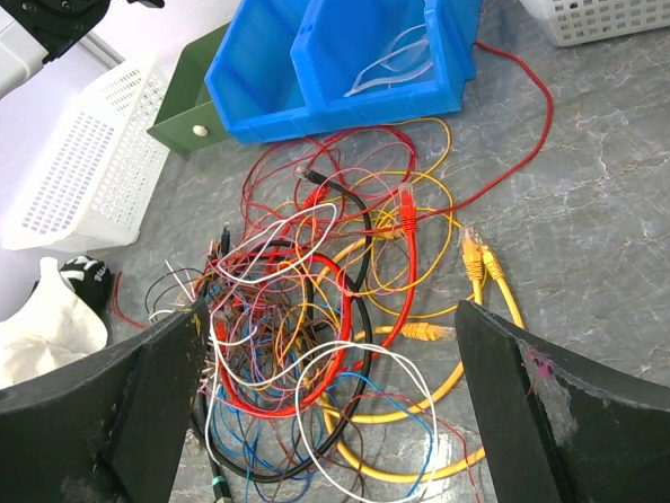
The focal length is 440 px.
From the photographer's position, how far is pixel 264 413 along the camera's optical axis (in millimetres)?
367

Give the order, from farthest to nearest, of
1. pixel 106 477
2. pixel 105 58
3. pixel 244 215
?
pixel 105 58
pixel 244 215
pixel 106 477

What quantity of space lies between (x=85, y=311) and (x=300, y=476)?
0.419 meters

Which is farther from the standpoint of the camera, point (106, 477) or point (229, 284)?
point (229, 284)

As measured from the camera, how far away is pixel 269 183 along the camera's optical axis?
0.573 meters

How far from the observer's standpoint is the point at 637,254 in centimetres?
31.2

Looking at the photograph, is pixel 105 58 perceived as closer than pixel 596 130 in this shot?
No

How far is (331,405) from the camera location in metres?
0.382

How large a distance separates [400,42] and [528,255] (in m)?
0.338

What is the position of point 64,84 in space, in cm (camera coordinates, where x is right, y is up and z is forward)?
(-51.1, 31.7, 82.9)

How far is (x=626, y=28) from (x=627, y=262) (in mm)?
212

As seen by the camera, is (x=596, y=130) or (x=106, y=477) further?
(x=596, y=130)

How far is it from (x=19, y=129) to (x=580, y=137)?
86.2cm

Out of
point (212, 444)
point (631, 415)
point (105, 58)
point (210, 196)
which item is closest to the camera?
point (631, 415)

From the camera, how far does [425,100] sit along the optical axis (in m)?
0.426

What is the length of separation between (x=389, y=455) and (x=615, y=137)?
1.033ft

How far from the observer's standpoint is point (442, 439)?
0.328 meters

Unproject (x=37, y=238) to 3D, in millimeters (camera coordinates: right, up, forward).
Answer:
(-435, 19, 641)

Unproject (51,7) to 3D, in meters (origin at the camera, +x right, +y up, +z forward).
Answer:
(-0.173, 0.149, 0.268)

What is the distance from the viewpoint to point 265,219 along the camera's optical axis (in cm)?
54.4

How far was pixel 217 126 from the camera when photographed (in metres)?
0.650

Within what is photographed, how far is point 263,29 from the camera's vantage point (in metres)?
0.612

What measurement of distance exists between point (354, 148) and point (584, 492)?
1.539ft
